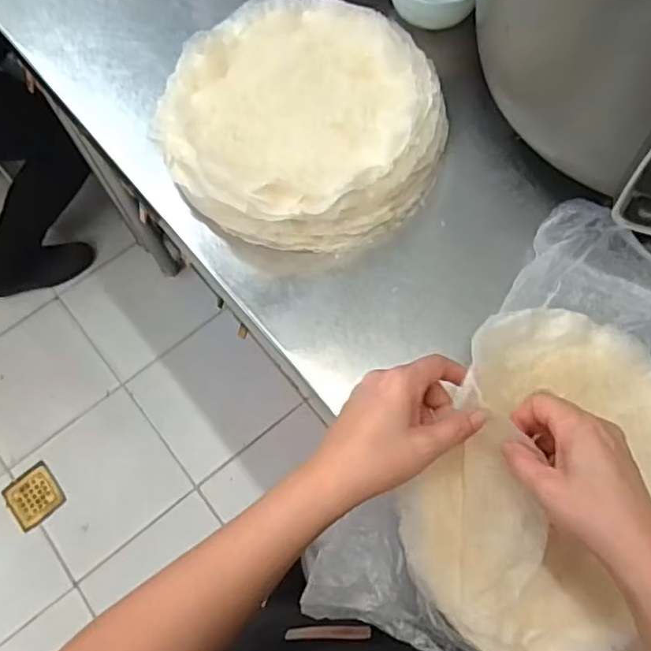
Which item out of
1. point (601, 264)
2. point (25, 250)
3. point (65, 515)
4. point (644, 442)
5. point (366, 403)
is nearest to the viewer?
point (366, 403)

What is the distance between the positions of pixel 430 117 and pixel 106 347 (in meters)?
1.074

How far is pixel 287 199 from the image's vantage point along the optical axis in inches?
20.11

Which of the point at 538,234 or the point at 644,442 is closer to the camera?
the point at 644,442

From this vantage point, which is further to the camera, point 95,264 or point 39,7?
point 95,264

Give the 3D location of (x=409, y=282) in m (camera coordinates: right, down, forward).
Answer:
(0.075, -0.038, 0.536)

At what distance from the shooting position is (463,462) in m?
0.445

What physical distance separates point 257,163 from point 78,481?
102.4 cm

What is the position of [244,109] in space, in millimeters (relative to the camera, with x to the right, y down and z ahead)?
(-76, -203, 567)

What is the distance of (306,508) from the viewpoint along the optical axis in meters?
0.355

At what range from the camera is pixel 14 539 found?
1257mm

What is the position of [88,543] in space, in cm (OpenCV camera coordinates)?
(-49.4, 45.4, 125.9)

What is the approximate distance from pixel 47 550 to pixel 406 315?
1.080 meters

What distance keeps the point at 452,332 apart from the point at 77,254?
124.4cm

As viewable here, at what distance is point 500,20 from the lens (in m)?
0.507

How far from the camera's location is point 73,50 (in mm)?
648

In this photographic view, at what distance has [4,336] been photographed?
4.731ft

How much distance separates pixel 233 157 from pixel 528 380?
12.39 inches

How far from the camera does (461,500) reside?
43.3 centimetres

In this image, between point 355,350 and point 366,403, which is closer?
point 366,403

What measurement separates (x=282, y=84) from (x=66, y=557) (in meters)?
1.083

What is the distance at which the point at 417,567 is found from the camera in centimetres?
41.1

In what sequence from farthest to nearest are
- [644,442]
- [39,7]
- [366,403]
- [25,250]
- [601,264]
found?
[25,250] → [39,7] → [601,264] → [644,442] → [366,403]
